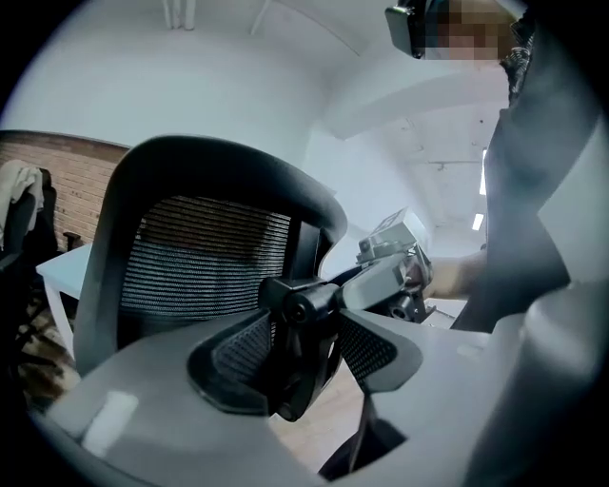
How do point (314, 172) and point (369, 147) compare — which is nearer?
point (314, 172)

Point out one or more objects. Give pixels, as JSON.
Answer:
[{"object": "mesh backrest", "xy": [206, 257]}, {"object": "black bracket", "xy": [295, 314]}]

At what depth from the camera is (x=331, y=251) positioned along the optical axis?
1.769 meters

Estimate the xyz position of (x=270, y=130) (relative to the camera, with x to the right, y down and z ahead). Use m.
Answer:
(-0.289, -0.948, 1.022)

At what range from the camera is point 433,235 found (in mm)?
3914

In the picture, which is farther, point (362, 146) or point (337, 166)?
point (362, 146)

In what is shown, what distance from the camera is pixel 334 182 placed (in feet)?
3.985

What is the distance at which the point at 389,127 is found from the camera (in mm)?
1662

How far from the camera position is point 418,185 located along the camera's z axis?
264.2 cm

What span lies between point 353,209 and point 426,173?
2.103 metres

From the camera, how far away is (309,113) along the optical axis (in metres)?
1.058

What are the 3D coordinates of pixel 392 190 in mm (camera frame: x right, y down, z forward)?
(1463, -867, 2113)

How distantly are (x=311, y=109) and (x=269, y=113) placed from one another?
1.291 ft

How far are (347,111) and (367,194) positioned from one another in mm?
1109

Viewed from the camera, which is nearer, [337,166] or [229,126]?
[229,126]

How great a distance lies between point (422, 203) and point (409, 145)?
73.90 inches

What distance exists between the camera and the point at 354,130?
3.347 ft

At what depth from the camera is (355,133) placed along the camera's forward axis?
1.054 m
